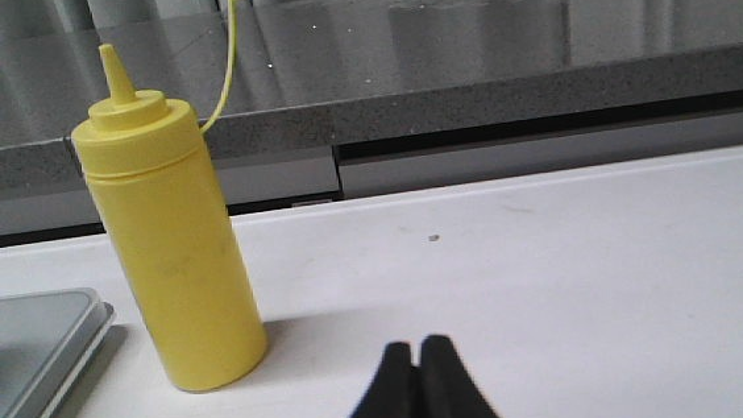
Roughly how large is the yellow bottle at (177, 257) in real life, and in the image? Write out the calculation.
Actual span ~ 20.0 cm
Endpoints: (106, 45), (220, 385)
Span in the image = sqrt((220 - 106)**2 + (385 - 45)**2) = 359 px
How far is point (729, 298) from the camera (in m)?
0.40
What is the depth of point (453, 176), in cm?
60.5
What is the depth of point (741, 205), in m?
0.50
